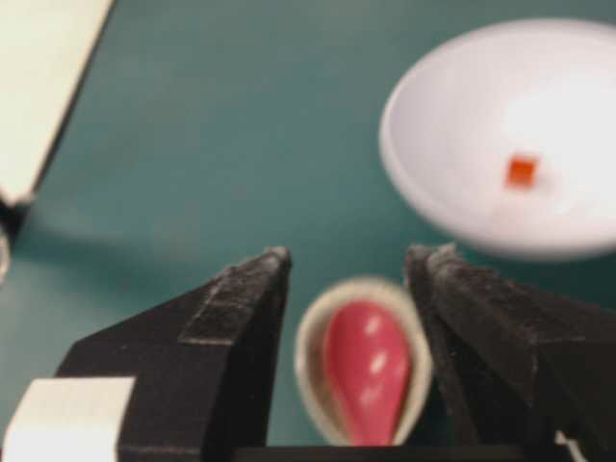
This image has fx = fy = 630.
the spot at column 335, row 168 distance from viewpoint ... 39.6 cm
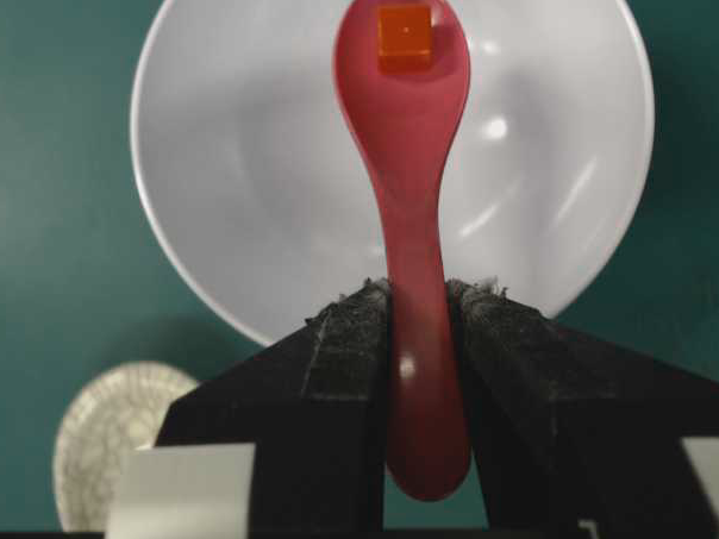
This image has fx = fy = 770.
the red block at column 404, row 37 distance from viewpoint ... 16.3 cm
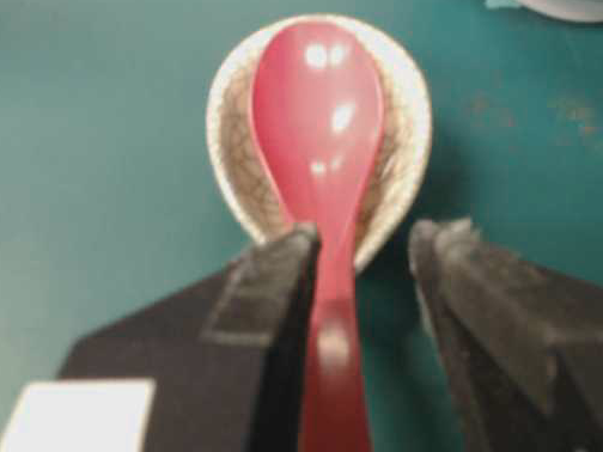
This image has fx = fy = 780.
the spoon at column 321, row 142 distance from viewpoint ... 21.6 cm
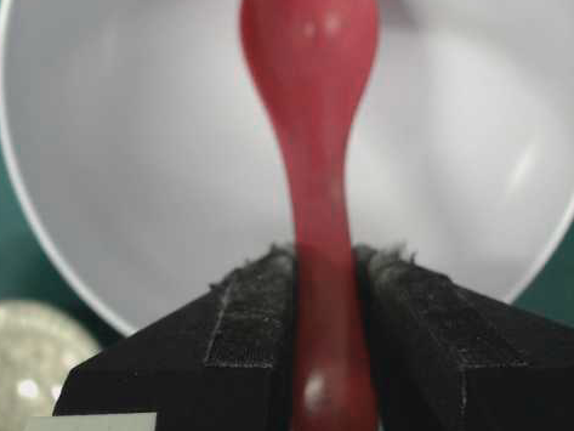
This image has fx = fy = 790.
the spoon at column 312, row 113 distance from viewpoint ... 16.1 cm
